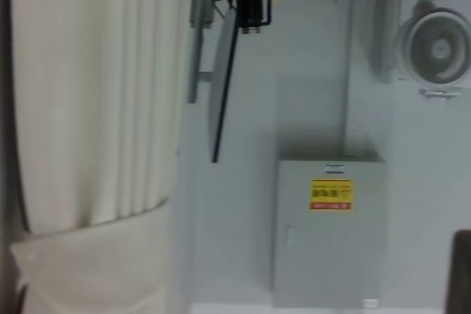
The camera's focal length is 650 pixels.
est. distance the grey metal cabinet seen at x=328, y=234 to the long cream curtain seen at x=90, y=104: 1.62 m
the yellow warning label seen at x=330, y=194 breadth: 0.14 m
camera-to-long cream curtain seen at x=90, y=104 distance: 0.62 m
